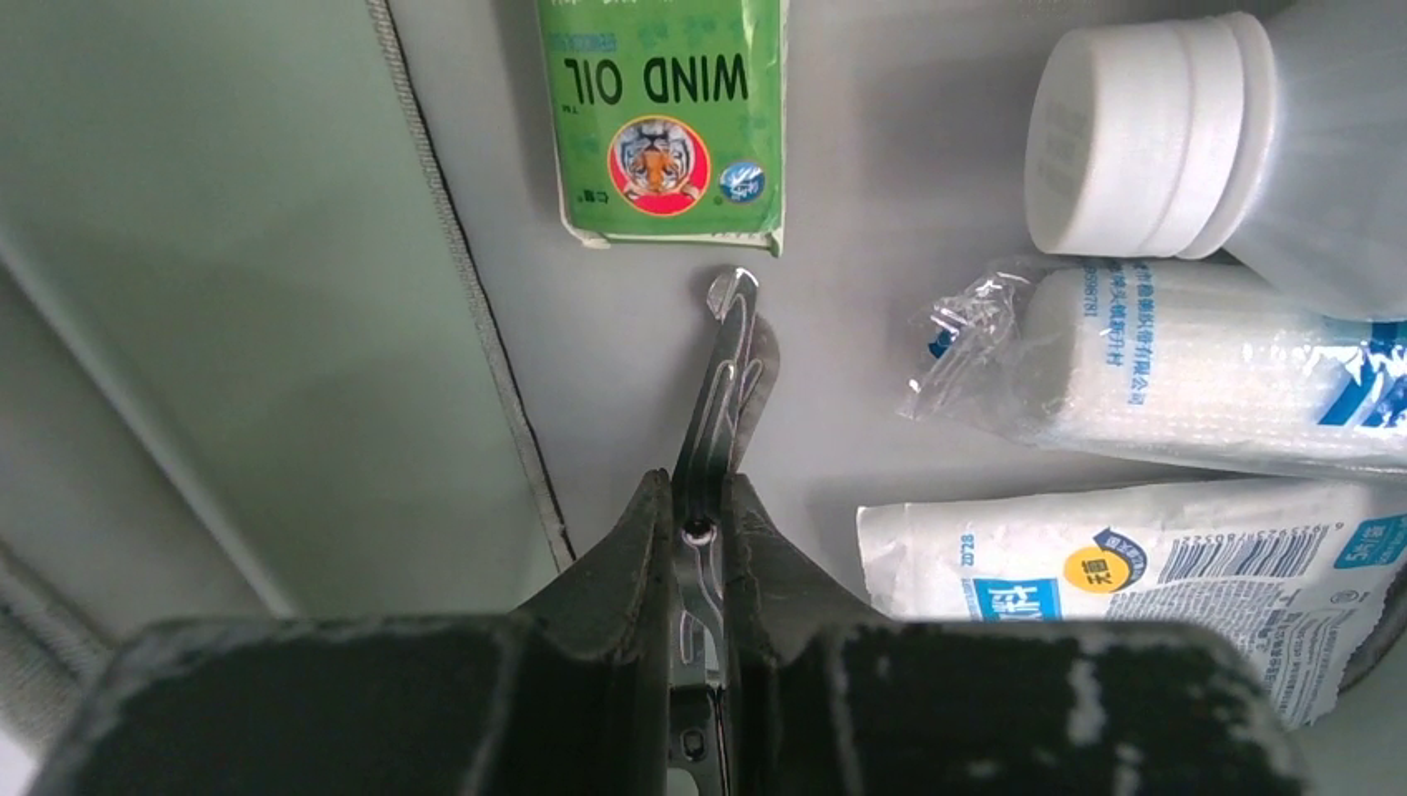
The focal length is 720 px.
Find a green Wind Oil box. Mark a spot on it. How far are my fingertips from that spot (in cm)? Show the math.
Where the fingertips would meet: at (699, 487), depth ≈ 14.9 cm
Green Wind Oil box: at (666, 67), depth ≈ 9.5 cm
Ahead = object depth - fingertip depth = 9.5 - 14.9 = -5.4 cm
Right of the fingertips ≈ -0.4 cm
Down from the fingertips ≈ -6.2 cm
Total distance = sqrt(ahead^2 + right^2 + down^2) = sqrt((-5.4)^2 + (-0.4)^2 + (-6.2)^2) = 8.2 cm
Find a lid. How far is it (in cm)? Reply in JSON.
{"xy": [1140, 95], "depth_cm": 8.1}
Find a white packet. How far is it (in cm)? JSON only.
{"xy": [1248, 556], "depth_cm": 14.3}
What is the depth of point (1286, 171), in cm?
8.2
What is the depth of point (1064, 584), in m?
0.153
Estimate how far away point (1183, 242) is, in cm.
8.9
